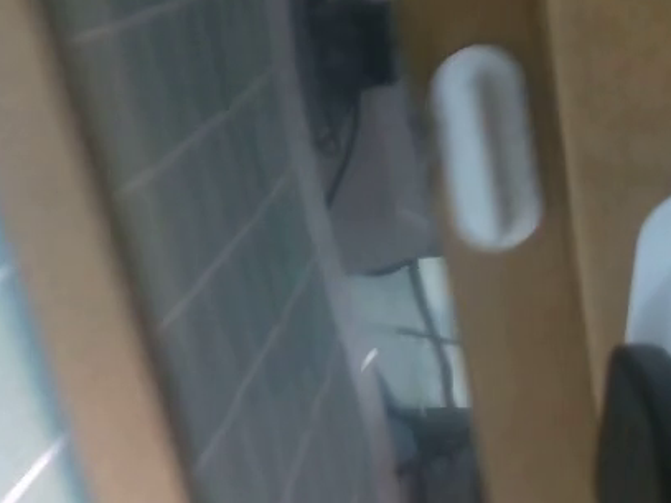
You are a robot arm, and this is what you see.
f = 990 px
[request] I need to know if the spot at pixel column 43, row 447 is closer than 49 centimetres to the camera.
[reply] Yes.
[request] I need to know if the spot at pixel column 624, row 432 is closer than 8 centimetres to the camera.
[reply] No.
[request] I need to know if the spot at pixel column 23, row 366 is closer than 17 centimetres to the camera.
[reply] No.
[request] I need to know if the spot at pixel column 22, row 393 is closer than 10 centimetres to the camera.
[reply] No.
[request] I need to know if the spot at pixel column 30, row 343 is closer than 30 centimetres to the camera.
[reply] Yes.
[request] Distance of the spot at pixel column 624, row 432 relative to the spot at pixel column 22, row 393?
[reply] About 16.9 centimetres.
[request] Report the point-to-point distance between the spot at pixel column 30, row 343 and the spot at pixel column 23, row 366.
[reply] About 0.6 centimetres.
